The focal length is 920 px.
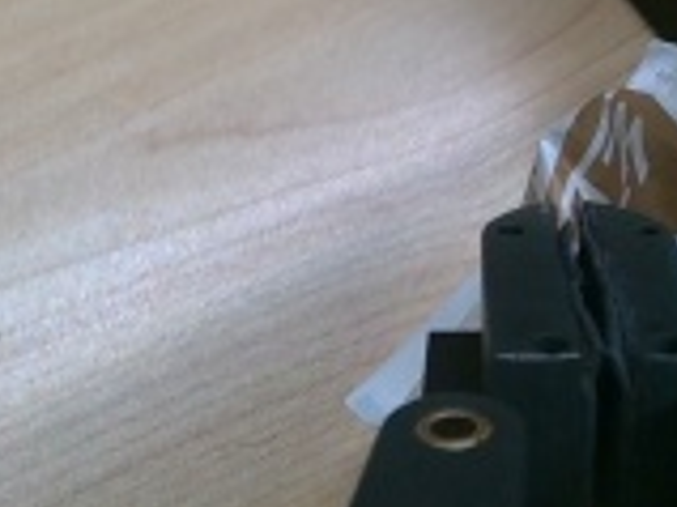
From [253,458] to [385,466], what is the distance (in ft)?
0.249

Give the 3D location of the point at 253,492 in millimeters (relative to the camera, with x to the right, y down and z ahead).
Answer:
(-12, 35, 140)

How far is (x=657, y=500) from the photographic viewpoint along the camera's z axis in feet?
0.252

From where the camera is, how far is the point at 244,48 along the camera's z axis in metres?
0.165

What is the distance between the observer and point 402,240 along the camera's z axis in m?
0.154

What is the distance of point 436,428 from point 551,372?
1.2 centimetres

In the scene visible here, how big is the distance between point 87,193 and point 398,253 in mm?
51

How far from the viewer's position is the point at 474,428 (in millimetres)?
74

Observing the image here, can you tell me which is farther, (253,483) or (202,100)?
(202,100)

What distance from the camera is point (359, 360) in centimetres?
14.7

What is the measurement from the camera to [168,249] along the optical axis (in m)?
0.152

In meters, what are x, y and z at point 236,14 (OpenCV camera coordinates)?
(-0.017, -0.042, 0.167)

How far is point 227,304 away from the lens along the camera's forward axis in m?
0.149

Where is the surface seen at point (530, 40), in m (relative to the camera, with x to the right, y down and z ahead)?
(0.036, -0.040, 0.168)

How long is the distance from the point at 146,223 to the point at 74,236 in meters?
0.011

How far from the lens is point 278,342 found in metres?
0.148

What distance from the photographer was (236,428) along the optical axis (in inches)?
5.64

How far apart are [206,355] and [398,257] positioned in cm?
3.4
